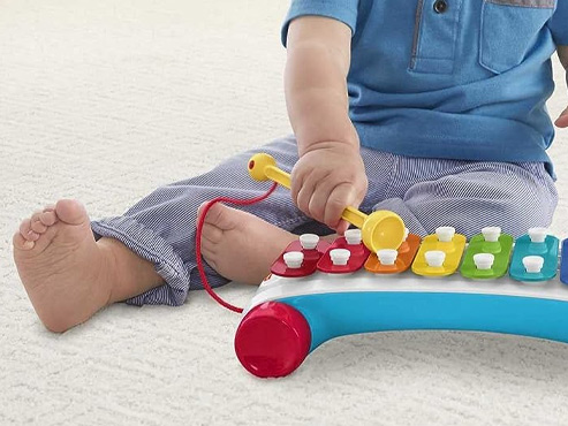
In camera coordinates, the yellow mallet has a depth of 161 centimetres.
